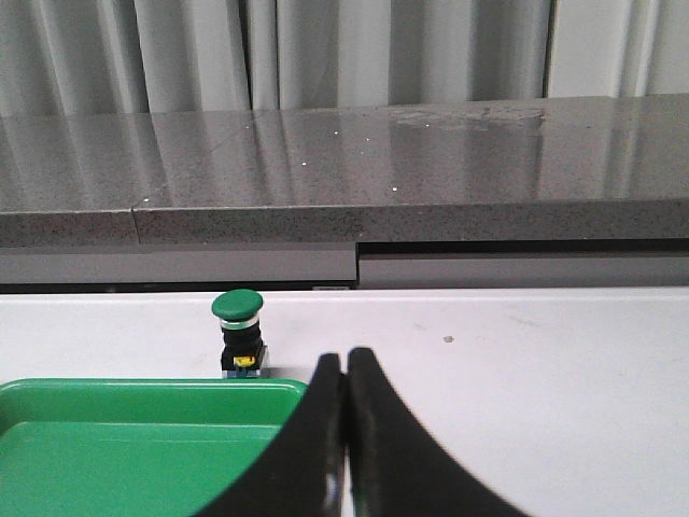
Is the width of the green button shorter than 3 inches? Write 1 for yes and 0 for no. 1
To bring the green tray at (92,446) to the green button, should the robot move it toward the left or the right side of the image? right
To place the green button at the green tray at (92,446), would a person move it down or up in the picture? down
